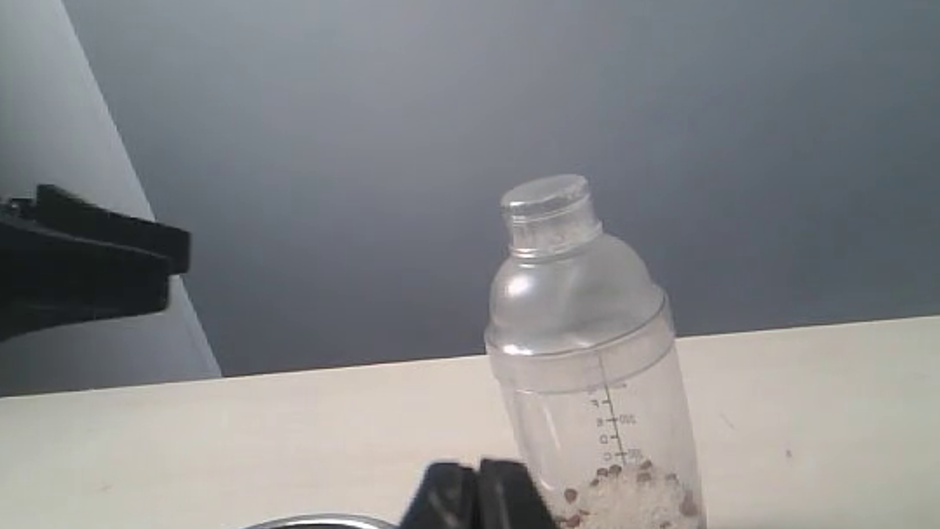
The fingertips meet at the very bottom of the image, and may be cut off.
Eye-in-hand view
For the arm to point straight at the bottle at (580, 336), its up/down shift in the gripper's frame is 0.057 meters down.
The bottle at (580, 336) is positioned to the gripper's right.
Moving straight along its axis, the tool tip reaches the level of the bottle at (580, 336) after 0.194 meters.
